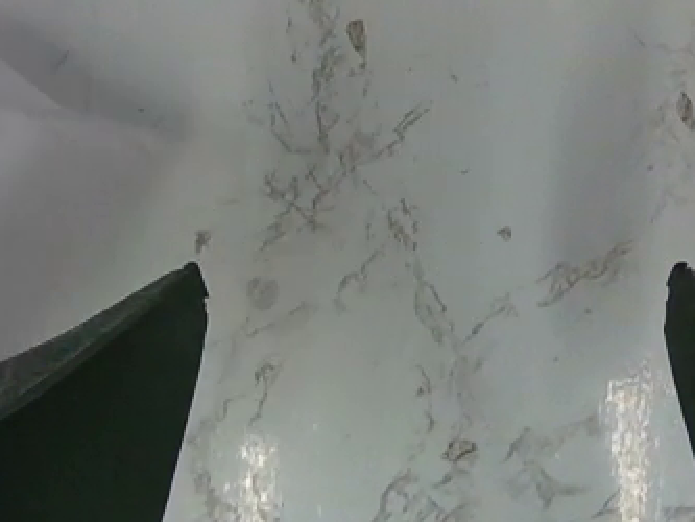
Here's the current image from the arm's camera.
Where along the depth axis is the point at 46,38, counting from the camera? Around 34.5 centimeters.
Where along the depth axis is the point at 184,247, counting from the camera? Around 33.1 centimeters.
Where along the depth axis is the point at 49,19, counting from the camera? Around 34.5 centimeters.
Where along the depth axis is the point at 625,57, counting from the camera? Around 28.9 centimeters.
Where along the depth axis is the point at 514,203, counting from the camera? Around 30.0 centimeters.
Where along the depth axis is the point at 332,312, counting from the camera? Around 31.7 centimeters.
